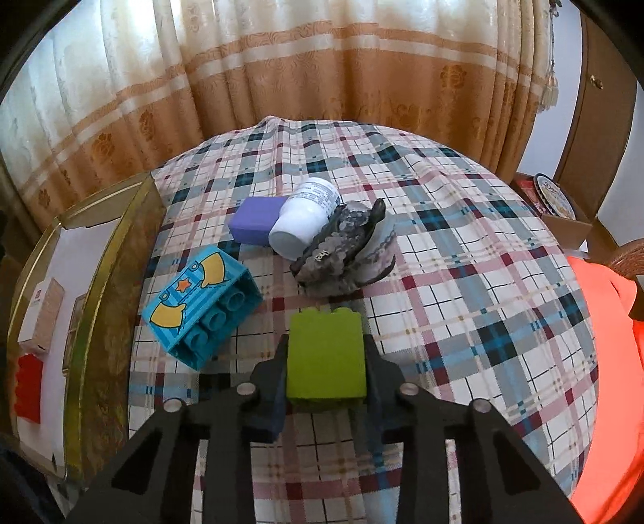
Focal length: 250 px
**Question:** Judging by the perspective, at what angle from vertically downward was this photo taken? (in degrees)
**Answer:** 40

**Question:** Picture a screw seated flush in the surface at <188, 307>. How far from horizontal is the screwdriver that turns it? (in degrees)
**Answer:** 89

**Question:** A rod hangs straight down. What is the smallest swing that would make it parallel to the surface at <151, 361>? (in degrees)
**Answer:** 90

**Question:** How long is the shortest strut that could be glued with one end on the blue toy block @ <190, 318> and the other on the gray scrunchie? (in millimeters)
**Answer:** 22

